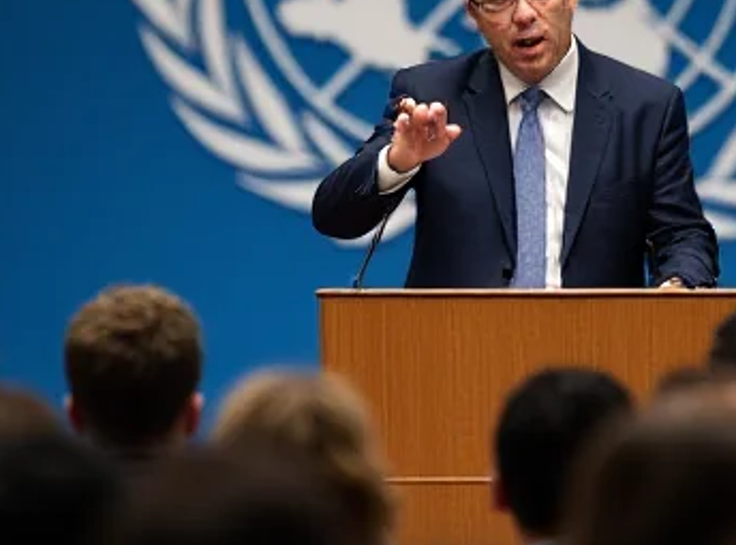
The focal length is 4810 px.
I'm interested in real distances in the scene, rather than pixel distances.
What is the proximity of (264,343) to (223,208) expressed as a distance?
45cm

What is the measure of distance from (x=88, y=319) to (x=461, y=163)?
12.0 ft

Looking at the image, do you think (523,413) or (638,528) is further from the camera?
(523,413)

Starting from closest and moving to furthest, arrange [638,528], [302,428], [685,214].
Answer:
[638,528]
[302,428]
[685,214]

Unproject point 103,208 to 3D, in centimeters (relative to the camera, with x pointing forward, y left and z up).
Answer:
(1534, 84, 20)

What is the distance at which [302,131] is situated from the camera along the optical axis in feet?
49.5

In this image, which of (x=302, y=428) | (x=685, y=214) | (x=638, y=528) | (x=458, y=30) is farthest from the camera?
(x=458, y=30)

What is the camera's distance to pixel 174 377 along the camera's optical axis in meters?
7.37

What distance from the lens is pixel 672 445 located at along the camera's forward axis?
183 inches

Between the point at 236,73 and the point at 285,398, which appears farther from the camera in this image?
the point at 236,73

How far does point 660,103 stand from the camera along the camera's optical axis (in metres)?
11.2

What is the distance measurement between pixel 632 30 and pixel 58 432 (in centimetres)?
998

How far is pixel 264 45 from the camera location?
49.5ft

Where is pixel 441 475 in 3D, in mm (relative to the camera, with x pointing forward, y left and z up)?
(9215, -142, -390)

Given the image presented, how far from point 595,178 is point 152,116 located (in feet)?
14.9

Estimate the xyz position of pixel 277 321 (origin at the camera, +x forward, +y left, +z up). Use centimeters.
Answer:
(1530, 29, -16)

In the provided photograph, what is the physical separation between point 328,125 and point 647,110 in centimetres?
398

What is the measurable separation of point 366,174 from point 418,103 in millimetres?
618

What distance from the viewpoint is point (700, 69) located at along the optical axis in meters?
15.0

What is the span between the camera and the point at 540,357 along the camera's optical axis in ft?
30.5

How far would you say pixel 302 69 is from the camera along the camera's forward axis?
593 inches

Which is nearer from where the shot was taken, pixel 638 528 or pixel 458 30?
pixel 638 528

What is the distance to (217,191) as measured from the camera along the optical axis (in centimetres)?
1527
